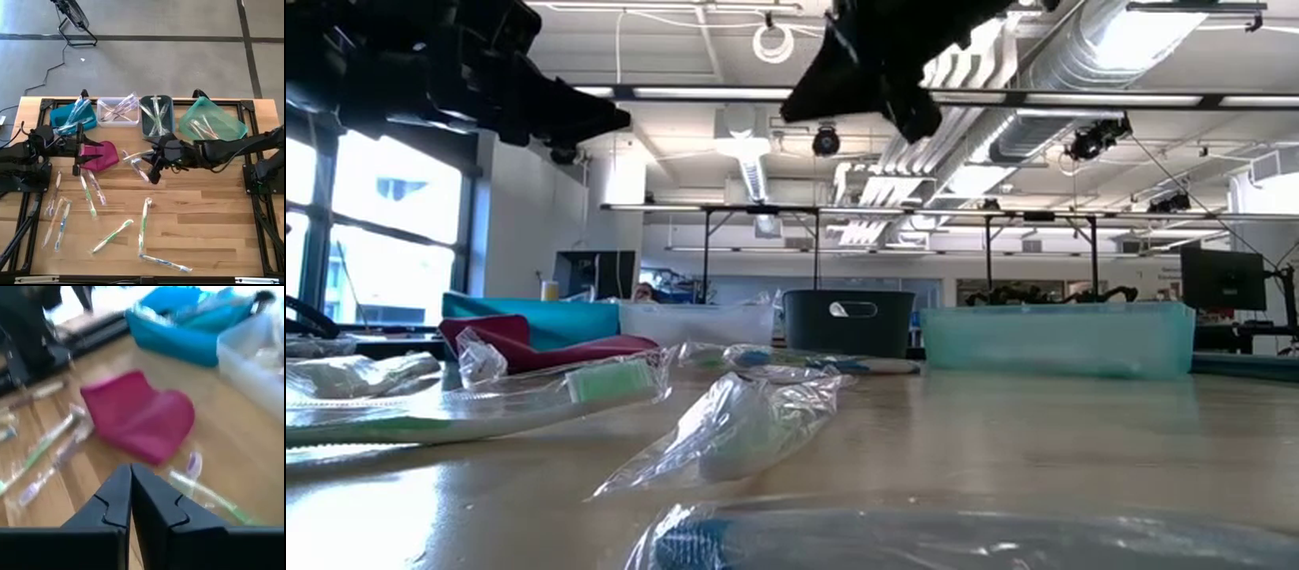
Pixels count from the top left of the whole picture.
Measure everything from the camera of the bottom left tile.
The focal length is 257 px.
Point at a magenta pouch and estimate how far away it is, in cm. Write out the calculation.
Position in the image: (139, 416)
Opposite edges: (84, 386), (184, 438)
Span in pixels = sqrt((184 - 84)^2 + (438 - 386)^2) = 113 px
Real span ≈ 17.0 cm
Depth = focal length * real span / span in pixels = 257 * 17.0 / 113 = 38.7 cm
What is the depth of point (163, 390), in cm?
41.4
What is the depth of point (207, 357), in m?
0.400
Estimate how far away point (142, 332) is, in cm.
45.8
